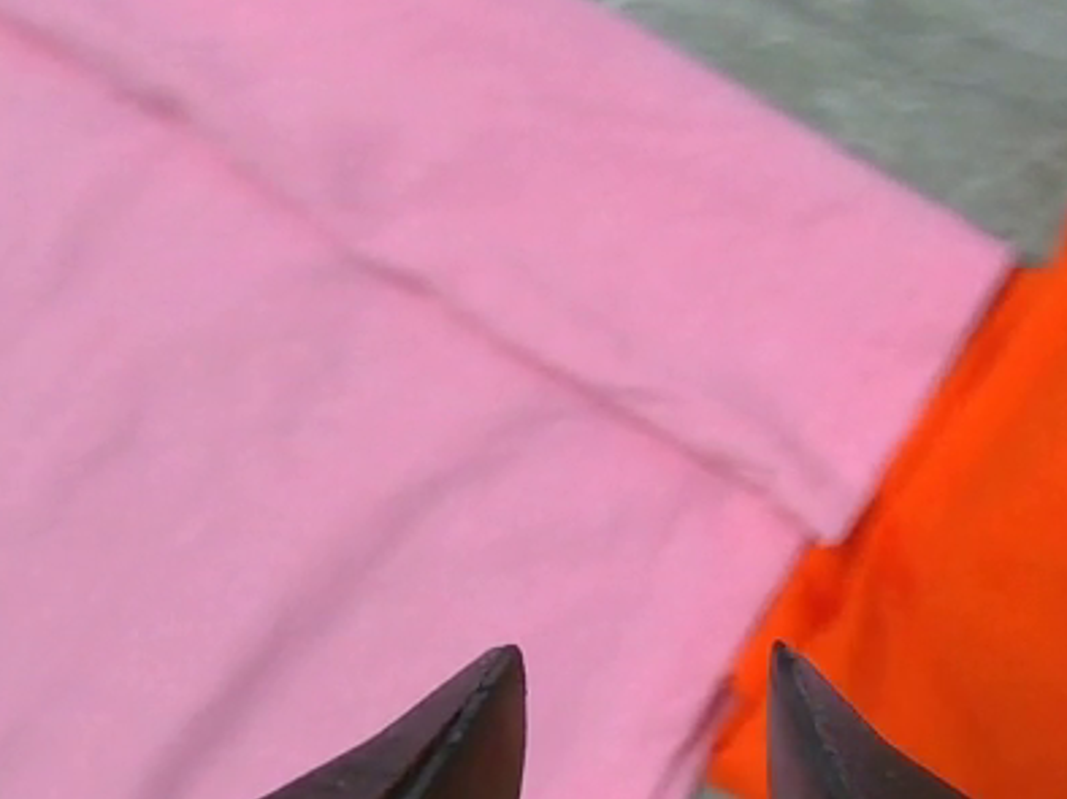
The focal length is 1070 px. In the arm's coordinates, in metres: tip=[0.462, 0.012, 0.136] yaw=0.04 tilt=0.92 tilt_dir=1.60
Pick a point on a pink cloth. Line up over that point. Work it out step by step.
Pink cloth: pixel (312, 318)
Where the gripper would land: (656, 639)
Gap right in the picture ≈ -0.088 m
Gap up in the picture ≈ 0.082 m
Picture right, in the arm's axes = (cos(yaw), sin(yaw)) = (cos(0.04), sin(0.04)) = (0.999, 0.040)
Picture up, in the arm's axes = (-sin(yaw), cos(yaw)) = (-0.040, 0.999)
Move = gap right × picture right + gap up × picture up = -0.088 × (0.999, 0.040) + 0.082 × (-0.040, 0.999) = (-0.091, 0.078) m
Target = tip + move = (0.462, 0.012) + (-0.091, 0.078) = (0.371, 0.090) m
Length of the move = √((-0.091)² + 0.078²) = 0.120 m
Already lined up (within 0.02 m)? 0.120 ≥ 0.02, so no
